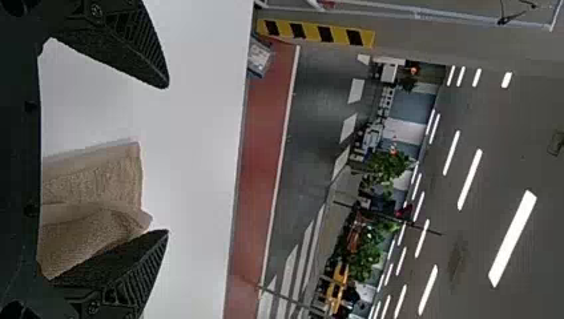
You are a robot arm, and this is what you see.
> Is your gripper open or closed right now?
My gripper is open, with its two fingers spread apart.
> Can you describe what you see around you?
A brown cloth lies on a plain white surface near my two black gripper fingers. Beyond it is a large indoor space with a red strip and grey flooring with white markings, plus green plants and what look like desks in the background. The view is turned on its side, with long bright lights on the ceiling at the right.
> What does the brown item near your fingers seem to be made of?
Soft, textured fabric
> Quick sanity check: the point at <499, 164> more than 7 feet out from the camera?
yep
